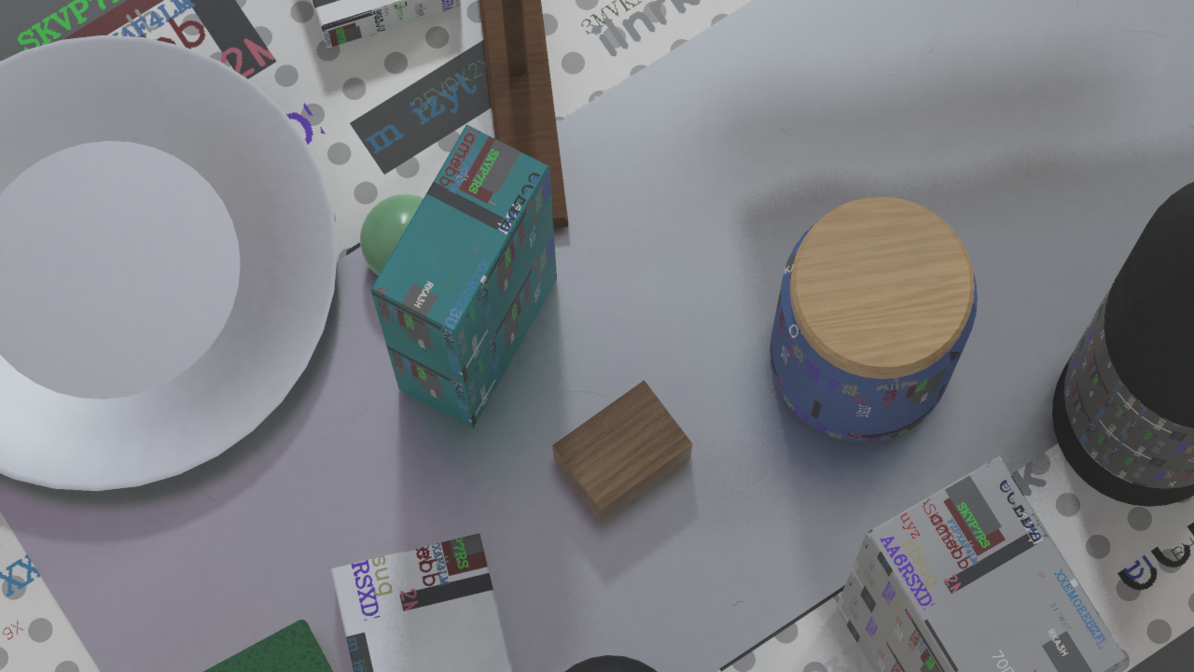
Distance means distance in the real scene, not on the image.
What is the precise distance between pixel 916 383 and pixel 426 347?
21.4 cm

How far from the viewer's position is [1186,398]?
1220mm

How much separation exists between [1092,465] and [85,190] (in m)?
0.494

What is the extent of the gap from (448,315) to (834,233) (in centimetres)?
17.9

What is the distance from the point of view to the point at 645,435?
138.5cm

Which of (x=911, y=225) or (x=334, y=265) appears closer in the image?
(x=911, y=225)

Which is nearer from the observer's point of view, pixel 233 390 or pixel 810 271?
pixel 810 271

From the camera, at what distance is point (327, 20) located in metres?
1.440

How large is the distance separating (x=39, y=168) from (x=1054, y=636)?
54.8cm

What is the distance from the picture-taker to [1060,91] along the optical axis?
1.460 meters

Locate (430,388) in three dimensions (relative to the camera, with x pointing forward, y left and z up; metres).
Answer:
(1.382, 0.076, -0.024)

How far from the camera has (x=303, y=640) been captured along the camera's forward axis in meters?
1.363

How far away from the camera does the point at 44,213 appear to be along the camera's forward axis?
1442mm

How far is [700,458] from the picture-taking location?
1413 mm

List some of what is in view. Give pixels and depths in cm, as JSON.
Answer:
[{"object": "box", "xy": [468, 275], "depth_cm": 125.7}, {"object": "jar", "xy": [872, 318], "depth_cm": 130.0}]

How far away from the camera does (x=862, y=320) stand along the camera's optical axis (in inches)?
51.19

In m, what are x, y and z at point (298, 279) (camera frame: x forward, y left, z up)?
(1.421, 0.141, 0.027)

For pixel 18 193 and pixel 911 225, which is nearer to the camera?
pixel 911 225
